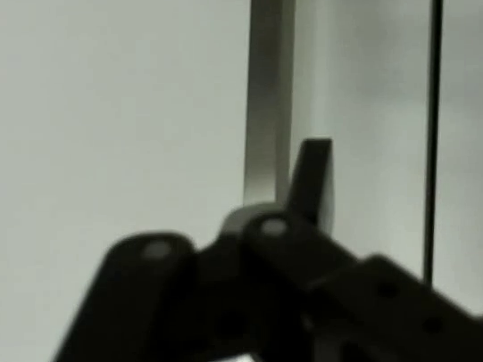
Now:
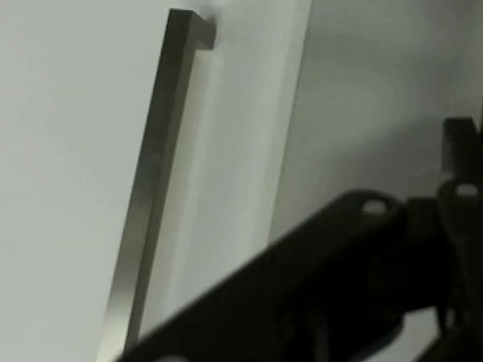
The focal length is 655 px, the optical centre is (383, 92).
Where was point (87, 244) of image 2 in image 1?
[211, 113]
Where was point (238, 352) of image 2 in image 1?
on the gripper
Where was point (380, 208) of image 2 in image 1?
on the gripper
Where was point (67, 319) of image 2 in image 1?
[203, 204]
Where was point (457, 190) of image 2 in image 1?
on the gripper
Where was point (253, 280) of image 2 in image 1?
on the gripper
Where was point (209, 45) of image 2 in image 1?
out of view
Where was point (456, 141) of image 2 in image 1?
on the gripper
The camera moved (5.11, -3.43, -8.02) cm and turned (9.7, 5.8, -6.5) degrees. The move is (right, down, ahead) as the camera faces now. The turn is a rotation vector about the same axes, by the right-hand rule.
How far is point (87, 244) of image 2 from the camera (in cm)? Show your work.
Same point in image 1: (211, 113)
Lens distortion: small
Without the rotation = (211, 113) rotated by (-9.7, -5.8, 6.5) degrees = (126, 203)
Shift in y = 203 - 244 = -41 px
Pixels from centre = 203 - 92 = 111 px
Depth = (focal length * move down - pixels from centre * move ahead) / shift = (655 * (-3.43) - 111 * (-8.02)) / (-41) = (-2246.65 - (-890.22)) / (-41) = -1356.43 / (-41) = 33.1 cm
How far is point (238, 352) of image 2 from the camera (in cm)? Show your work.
Same point in image 1: it moves with the camera, so can't triangulate
Estimated depth: about 8.6 cm
